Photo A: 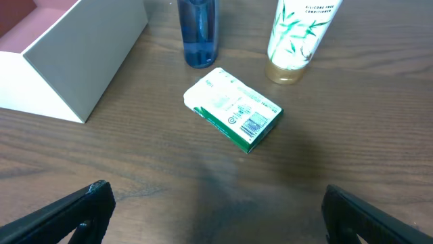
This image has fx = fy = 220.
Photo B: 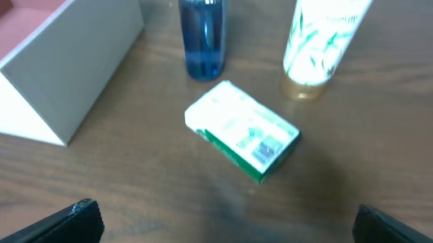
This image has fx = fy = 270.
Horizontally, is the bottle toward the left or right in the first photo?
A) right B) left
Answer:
A) right
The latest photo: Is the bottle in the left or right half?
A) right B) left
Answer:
A) right
